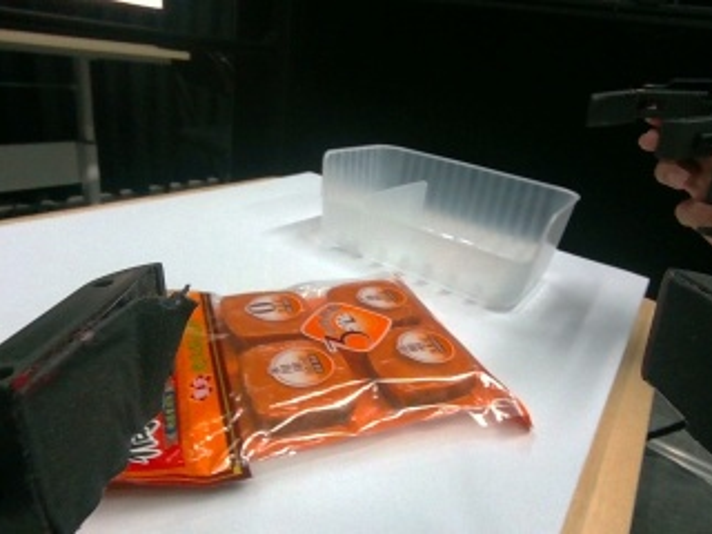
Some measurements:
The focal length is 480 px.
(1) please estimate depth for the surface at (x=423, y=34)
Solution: approximately 134.4 centimetres
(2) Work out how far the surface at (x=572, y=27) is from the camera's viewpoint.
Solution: approximately 110.8 centimetres
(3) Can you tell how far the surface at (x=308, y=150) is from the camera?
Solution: approximately 166.2 centimetres
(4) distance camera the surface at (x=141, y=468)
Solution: approximately 21.1 centimetres
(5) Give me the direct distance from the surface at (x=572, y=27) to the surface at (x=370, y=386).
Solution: approximately 115.7 centimetres
